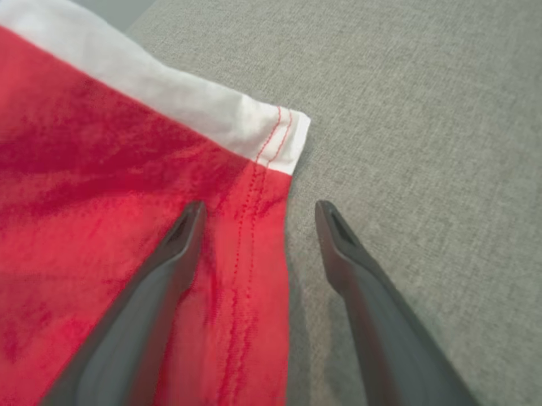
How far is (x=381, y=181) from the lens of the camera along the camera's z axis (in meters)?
0.119

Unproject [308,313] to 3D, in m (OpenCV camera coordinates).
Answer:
(0.014, 0.041, 0.104)

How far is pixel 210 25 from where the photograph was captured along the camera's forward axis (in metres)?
0.191

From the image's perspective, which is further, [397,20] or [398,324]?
[397,20]

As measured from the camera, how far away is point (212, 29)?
0.617 feet

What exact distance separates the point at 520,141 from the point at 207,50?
17.7cm

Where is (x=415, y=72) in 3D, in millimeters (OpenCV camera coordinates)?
(72, -65, 138)

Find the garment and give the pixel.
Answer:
(31, 225)

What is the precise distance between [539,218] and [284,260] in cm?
9.6

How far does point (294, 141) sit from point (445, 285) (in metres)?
0.077

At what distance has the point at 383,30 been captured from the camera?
154 millimetres

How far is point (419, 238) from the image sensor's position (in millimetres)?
108

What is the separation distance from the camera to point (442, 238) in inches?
4.22

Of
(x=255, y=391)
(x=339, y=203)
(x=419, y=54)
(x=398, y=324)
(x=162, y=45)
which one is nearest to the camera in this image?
(x=398, y=324)

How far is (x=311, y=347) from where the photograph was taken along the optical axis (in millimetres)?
100

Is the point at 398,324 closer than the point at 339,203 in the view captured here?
Yes

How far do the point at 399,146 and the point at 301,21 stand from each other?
4.25 inches

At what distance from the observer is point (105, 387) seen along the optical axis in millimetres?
50
